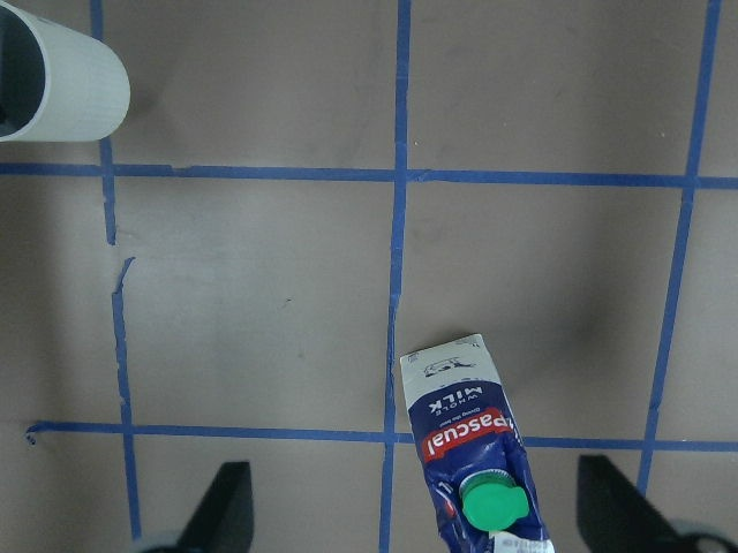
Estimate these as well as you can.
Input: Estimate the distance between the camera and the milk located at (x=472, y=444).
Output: 30.4 cm
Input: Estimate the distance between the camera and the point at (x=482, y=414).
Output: 31.7 cm
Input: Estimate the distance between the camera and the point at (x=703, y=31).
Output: 40.8 cm
